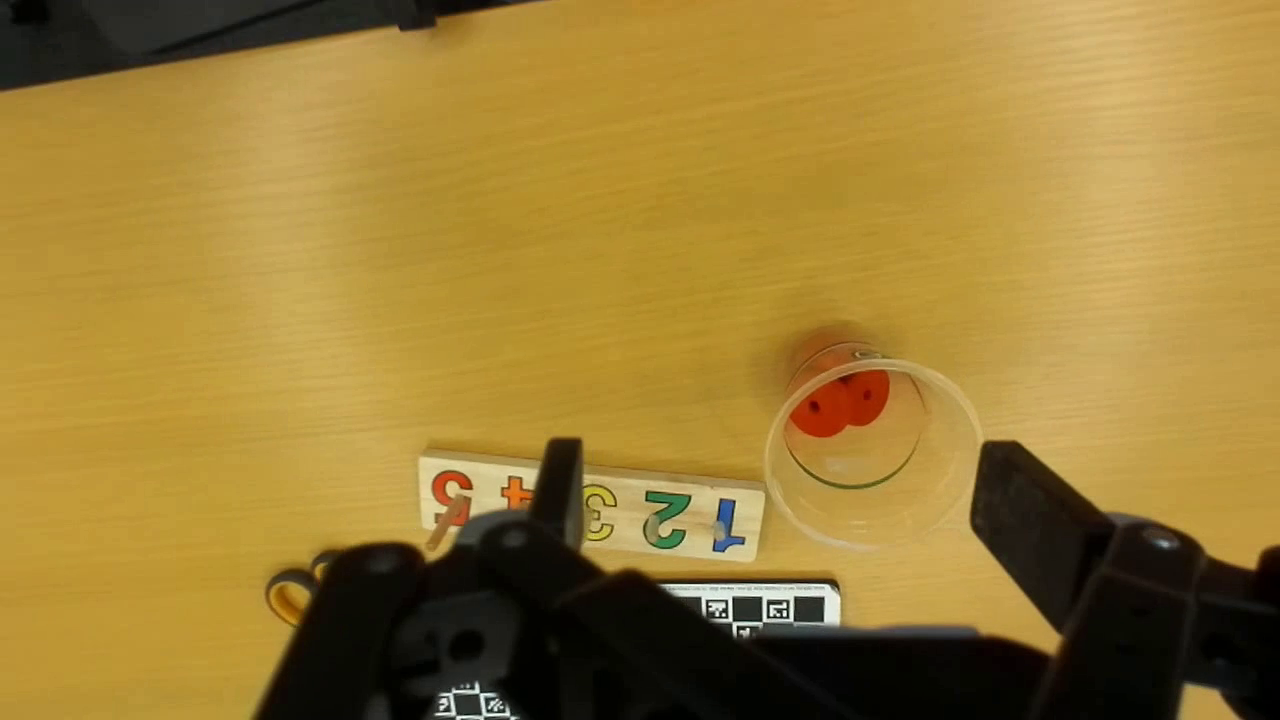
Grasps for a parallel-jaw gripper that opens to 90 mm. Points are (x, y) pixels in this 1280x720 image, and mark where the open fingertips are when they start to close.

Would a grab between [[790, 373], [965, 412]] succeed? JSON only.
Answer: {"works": true}

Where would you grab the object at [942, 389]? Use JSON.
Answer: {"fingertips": [[897, 383], [929, 344]]}

